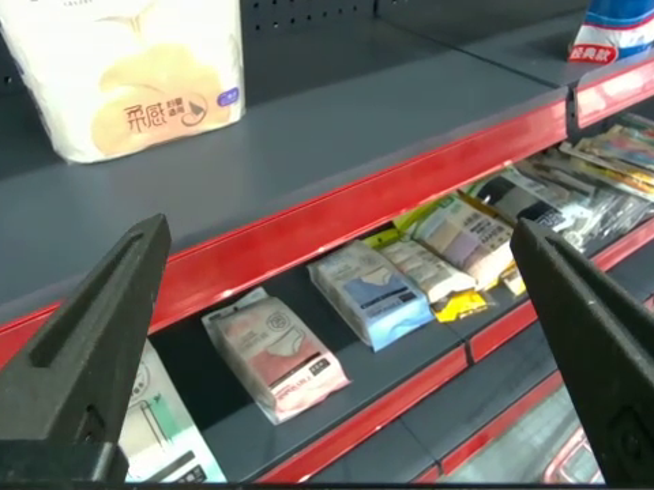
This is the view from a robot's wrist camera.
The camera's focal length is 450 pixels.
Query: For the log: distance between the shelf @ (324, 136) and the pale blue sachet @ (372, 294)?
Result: 412mm
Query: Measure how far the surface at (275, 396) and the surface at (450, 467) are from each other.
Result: 598mm
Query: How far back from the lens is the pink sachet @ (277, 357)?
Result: 661mm
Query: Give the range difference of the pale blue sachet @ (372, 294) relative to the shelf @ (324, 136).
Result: 366mm
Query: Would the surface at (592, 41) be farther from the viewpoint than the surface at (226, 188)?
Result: yep
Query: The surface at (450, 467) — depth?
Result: 1002mm
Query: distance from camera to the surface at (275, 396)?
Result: 612mm
